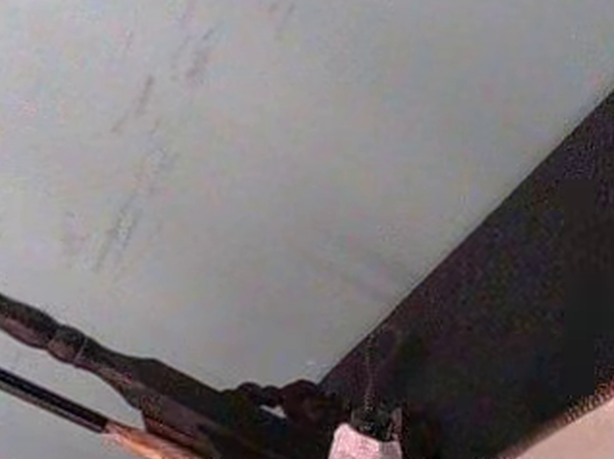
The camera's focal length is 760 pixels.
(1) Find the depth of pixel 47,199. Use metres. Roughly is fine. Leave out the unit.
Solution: 0.43
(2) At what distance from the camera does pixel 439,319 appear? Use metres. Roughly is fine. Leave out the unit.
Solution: 0.39
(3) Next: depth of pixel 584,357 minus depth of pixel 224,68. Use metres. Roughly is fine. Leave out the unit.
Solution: -0.10
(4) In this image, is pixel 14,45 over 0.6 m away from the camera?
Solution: no
